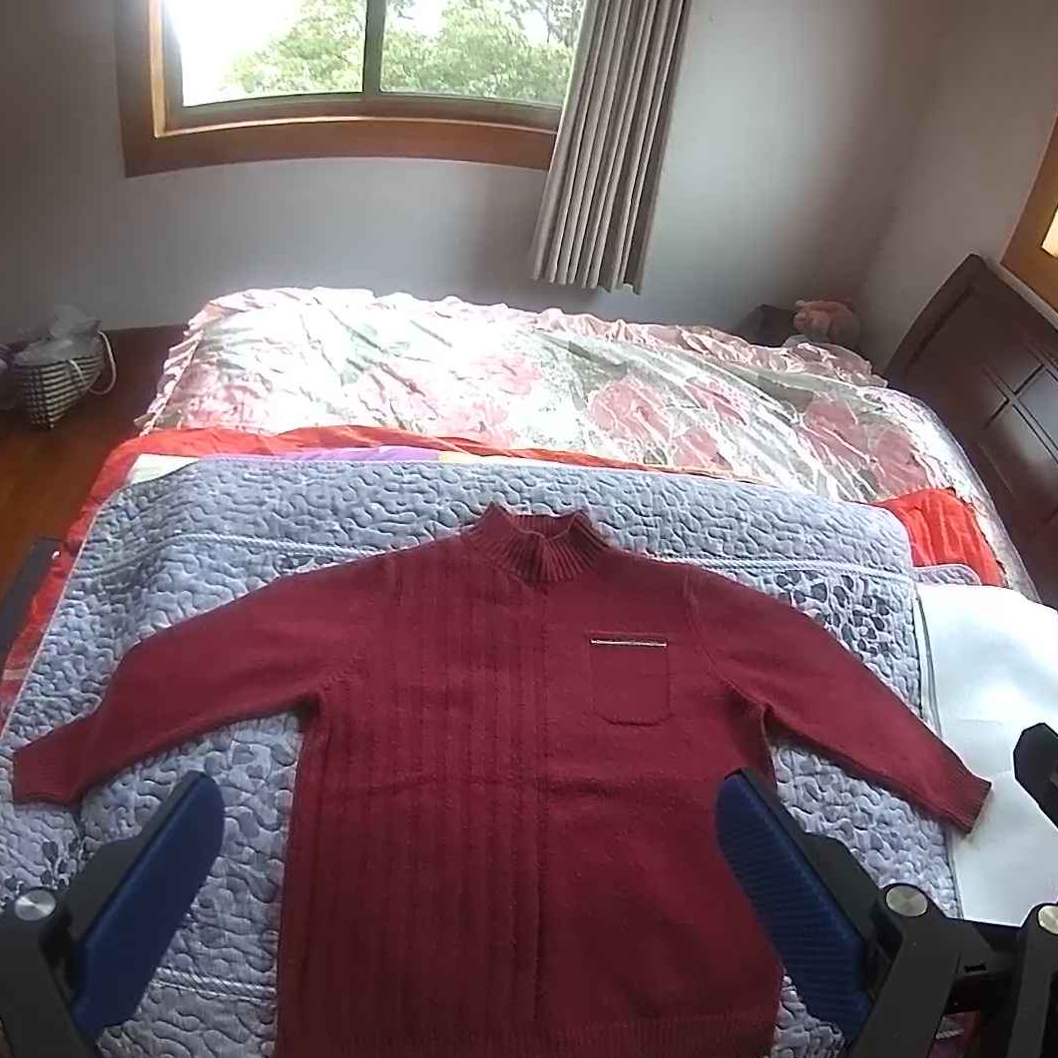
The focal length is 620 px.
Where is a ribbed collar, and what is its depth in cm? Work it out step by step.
Location: (538, 547)
Endpoints: (467, 539), (612, 551)
Size in the image = √((612 − 467)² + (551 − 539)²) = 145 px
True size ≈ 17.0 cm
Depth = focal length × true size ÷ size in the image = 620 × 17.0 ÷ 145 = 72.7 cm
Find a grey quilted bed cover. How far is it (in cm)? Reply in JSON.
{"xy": [172, 547], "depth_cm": 69.2}
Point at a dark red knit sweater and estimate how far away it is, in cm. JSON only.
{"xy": [510, 903], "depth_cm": 49.3}
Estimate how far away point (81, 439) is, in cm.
182.0
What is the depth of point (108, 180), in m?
1.478
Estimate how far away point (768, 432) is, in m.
1.264
